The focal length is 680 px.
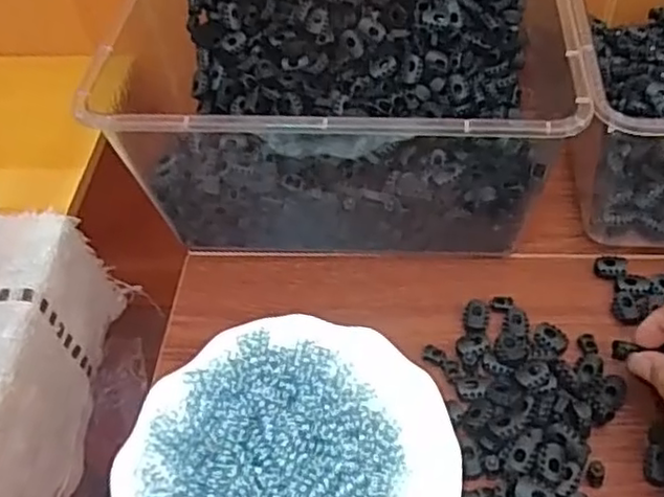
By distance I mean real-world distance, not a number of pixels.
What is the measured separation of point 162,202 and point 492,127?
0.229m

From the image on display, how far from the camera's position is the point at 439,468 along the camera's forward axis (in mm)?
375

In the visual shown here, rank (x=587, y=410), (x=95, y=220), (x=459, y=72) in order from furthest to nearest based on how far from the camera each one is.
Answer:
(x=95, y=220) > (x=459, y=72) > (x=587, y=410)

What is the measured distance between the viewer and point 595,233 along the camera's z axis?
1.534 ft

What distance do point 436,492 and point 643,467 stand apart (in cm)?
12.4

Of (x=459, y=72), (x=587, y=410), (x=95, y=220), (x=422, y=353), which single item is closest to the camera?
(x=587, y=410)

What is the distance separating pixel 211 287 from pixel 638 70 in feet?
1.246

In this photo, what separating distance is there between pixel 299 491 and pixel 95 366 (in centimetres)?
32.4

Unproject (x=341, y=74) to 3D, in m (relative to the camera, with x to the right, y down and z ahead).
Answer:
(0.008, -0.133, 0.514)

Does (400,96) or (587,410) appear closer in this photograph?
(587,410)

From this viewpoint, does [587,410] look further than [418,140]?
No

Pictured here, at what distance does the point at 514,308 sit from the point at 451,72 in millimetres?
185

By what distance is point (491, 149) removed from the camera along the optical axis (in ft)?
1.594

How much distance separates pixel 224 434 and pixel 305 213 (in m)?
0.150

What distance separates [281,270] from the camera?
500 millimetres

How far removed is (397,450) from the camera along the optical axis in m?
0.388

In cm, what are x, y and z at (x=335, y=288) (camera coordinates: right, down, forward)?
(0.3, 2.8, 48.7)

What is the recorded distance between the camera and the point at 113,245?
0.634 meters

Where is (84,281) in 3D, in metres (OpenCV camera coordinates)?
(-0.208, 0.028, 0.595)

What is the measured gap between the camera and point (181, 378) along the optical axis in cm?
41.9

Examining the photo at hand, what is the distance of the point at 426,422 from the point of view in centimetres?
39.3

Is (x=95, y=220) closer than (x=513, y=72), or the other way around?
(x=513, y=72)

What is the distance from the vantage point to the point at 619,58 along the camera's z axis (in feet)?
1.841
